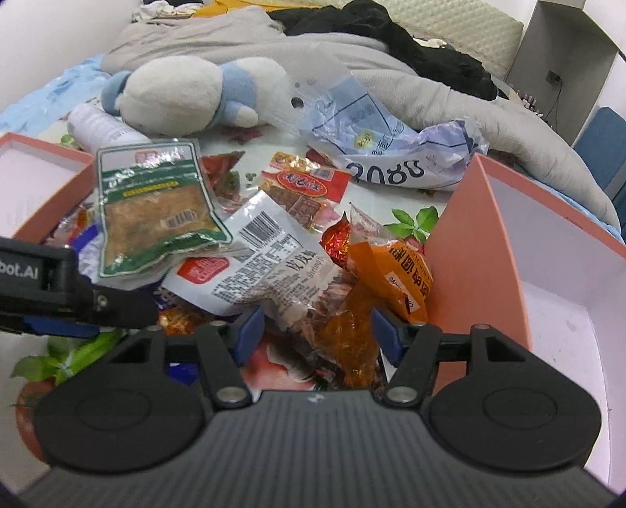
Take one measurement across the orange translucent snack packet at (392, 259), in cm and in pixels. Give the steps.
Physical span ≈ 4.0 cm
Endpoints: (369, 288), (406, 243)
Apparent span = √((406 - 369)² + (288 - 243)²) = 58 px
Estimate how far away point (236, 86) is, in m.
0.315
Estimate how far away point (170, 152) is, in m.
0.246
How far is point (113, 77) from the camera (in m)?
0.271
